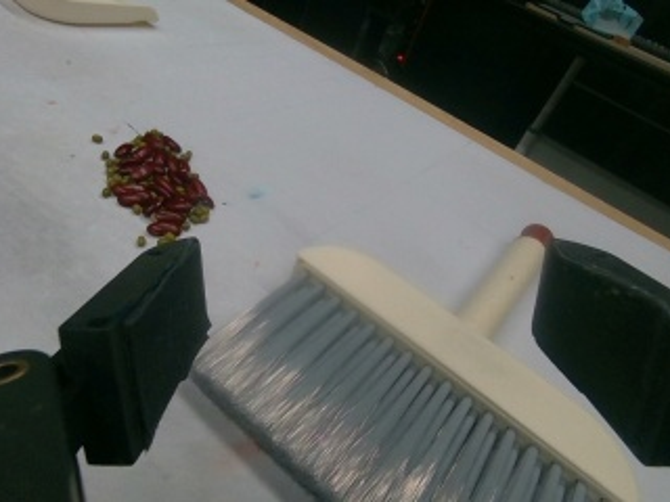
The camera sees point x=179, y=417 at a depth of 15.6 cm.
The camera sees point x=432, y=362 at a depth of 18.3 cm.
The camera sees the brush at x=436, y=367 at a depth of 18.3 cm.
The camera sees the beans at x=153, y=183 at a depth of 24.1 cm.
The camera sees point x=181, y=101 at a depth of 32.6 cm.
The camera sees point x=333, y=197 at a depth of 29.3 cm.
